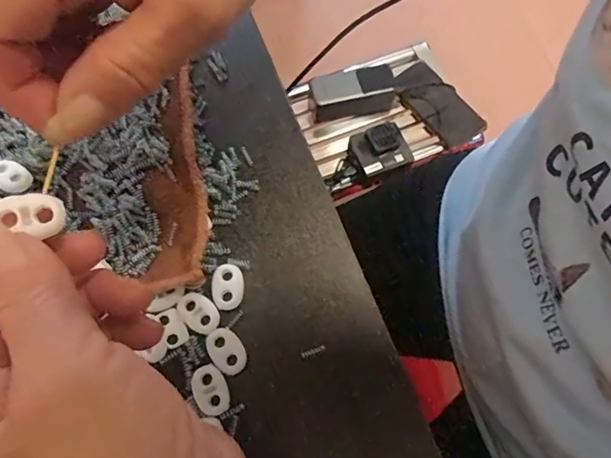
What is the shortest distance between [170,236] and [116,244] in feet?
0.09

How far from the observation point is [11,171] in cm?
25.5

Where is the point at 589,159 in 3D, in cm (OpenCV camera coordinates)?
(12.7, -3.1, 22.1)

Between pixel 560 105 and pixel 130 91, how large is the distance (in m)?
0.20

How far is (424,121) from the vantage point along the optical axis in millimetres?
767

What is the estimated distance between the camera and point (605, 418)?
0.28m

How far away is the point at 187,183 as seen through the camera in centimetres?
26.2

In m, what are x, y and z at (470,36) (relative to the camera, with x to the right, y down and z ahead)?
(0.231, -0.271, 0.696)

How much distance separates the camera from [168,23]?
15.3 cm

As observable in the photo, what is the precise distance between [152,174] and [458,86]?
1.955ft

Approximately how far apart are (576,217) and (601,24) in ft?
0.29

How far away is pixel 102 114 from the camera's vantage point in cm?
16.4

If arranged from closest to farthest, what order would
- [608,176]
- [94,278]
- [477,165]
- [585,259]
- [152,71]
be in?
[152,71] < [94,278] < [608,176] < [585,259] < [477,165]

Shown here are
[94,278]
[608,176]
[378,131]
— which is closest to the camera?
[94,278]

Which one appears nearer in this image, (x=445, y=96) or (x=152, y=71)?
(x=152, y=71)

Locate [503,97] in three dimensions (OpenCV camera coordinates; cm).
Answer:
(29.5, -19.7, 73.9)

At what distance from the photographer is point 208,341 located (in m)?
0.23

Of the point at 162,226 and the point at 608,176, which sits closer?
the point at 608,176

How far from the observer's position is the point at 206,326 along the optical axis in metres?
0.24

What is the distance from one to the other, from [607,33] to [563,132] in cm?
4.8

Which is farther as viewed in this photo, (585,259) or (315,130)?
(315,130)

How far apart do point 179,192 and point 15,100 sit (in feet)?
0.37

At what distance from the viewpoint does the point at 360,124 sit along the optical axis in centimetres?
78.8
